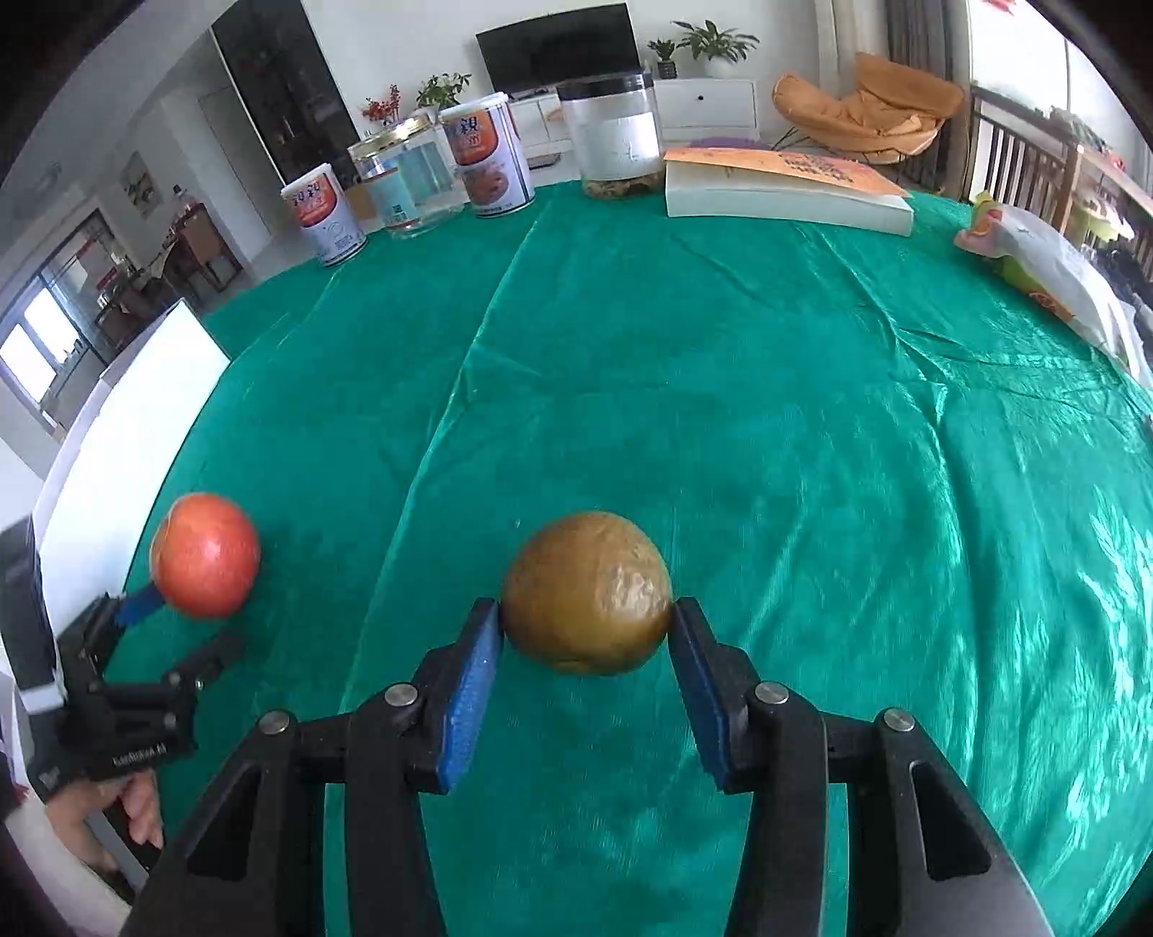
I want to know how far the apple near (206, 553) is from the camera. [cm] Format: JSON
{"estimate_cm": 16}
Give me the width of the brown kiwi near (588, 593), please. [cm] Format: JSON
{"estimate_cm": 5}
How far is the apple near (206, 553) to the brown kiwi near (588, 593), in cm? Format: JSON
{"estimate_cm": 19}
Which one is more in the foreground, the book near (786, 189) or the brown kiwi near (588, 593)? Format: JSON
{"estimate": "brown kiwi"}
